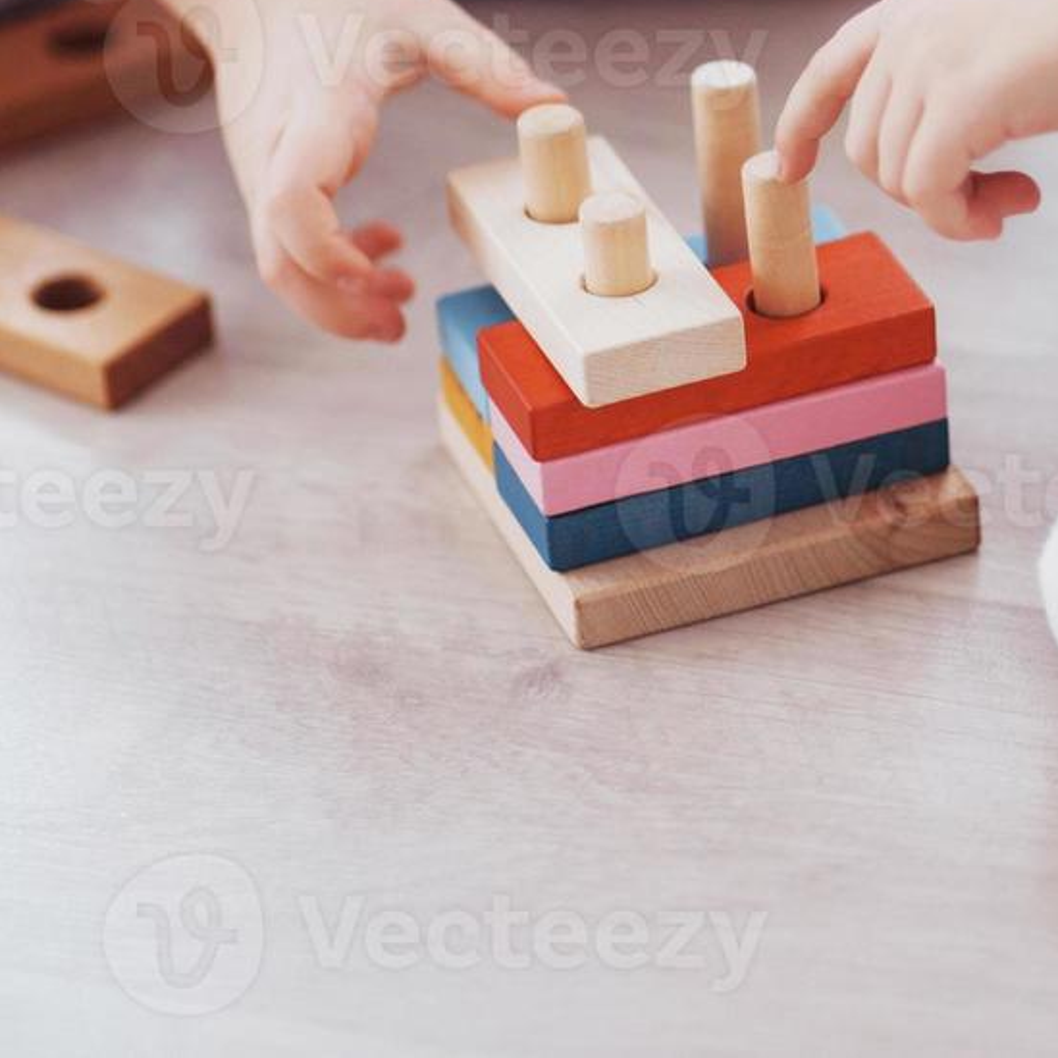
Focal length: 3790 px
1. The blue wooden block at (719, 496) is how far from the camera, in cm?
About 91.0 centimetres.
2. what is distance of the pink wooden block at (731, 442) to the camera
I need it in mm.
About 900 millimetres.
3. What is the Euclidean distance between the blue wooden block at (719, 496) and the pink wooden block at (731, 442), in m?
It's about 0.017 metres.
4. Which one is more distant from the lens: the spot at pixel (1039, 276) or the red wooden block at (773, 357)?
My answer is the spot at pixel (1039, 276).
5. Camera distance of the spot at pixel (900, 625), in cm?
Somewhere near 90.9 centimetres.
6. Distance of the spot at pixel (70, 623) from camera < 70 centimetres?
no
